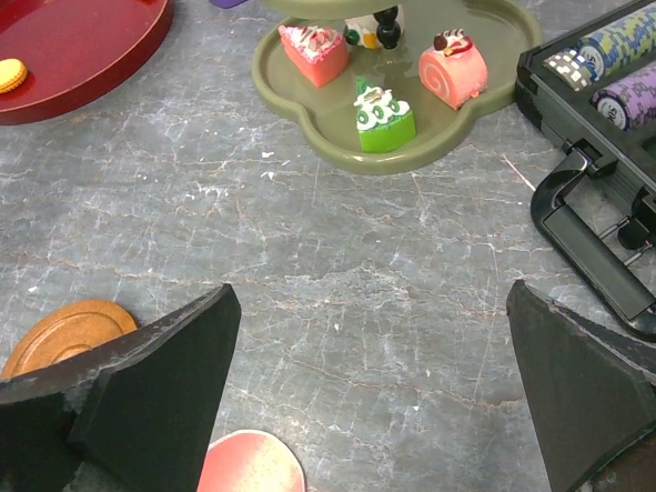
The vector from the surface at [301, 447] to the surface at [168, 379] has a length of 9.1 inches.
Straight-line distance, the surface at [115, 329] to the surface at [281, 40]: 12.9 inches.
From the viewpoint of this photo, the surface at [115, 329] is 14.9 inches away.
